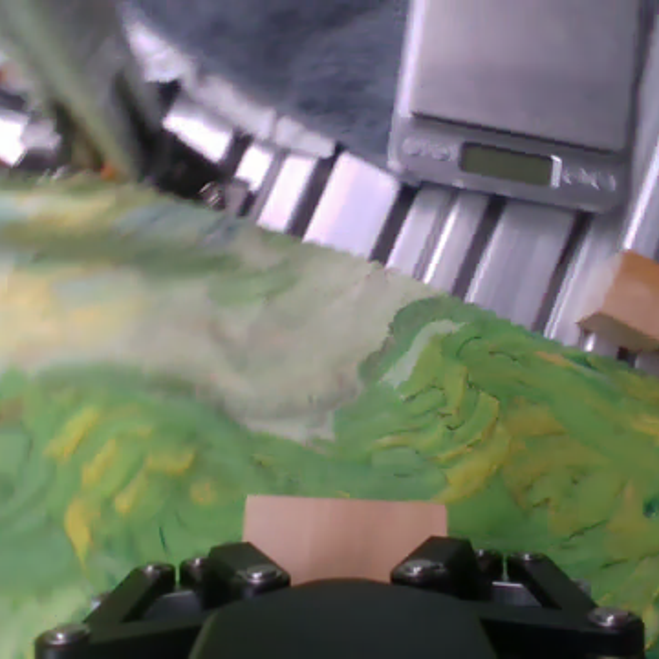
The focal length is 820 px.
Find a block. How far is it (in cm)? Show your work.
Position in the image: (636, 293)
Edge pixels: (614, 343), (652, 260)
Size in the image = sqrt((652 - 614)^2 + (343 - 260)^2) = 91 px
Real size ≈ 4.1 cm
Depth = focal length * real size / size in the image = 820 * 4.1 / 91 = 36.9 cm
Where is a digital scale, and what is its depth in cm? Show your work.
Position in the image: (518, 75)
Edge pixels: (399, 83), (634, 108)
Size in the image = sqrt((634 - 399)^2 + (108 - 83)^2) = 236 px
Real size ≈ 10.8 cm
Depth = focal length * real size / size in the image = 820 * 10.8 / 236 = 37.5 cm
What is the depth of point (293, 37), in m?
0.38
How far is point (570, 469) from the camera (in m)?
0.36
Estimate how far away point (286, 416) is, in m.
0.36
